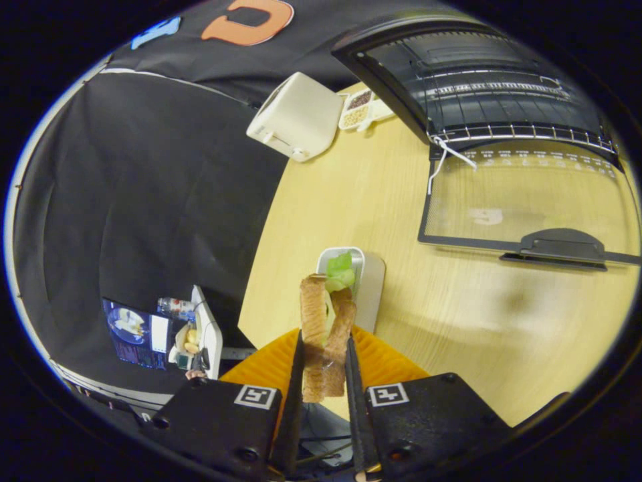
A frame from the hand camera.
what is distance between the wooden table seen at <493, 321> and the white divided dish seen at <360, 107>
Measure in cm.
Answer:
My estimate is 45 cm.
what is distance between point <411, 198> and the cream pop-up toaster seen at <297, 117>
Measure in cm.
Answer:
My estimate is 26 cm.
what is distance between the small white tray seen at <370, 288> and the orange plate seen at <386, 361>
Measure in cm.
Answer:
My estimate is 14 cm.
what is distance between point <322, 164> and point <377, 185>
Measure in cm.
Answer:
My estimate is 19 cm.
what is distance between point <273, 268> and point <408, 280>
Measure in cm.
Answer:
My estimate is 30 cm.
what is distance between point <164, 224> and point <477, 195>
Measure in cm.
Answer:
My estimate is 100 cm.
